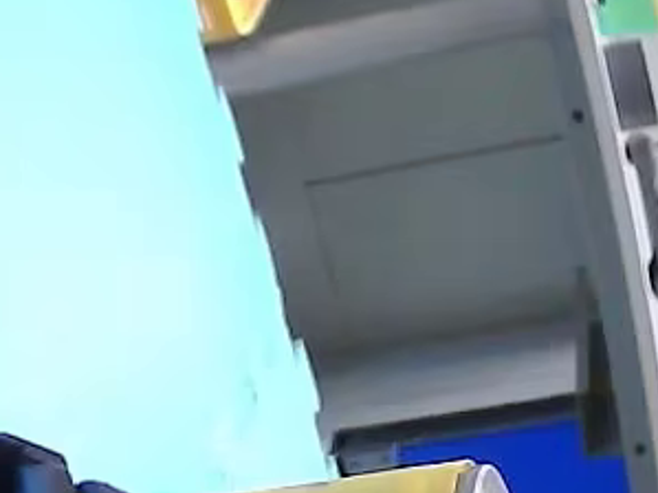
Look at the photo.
Query: Camera distance of pixel (351, 348)? No need to be exact.
Result: Depth: 2.2 metres.
Query: How far is pixel (359, 425) from where the picture was taken? No need to be exact.
Result: Somewhere near 2.2 metres.
Query: What's the depth of pixel (458, 282) in this frame? No need to be exact.
Result: Close to 2.1 metres.
Query: Tell me the distance from the viewpoint to pixel (474, 296). No need to be exact.
Result: Maybe 2.1 metres.
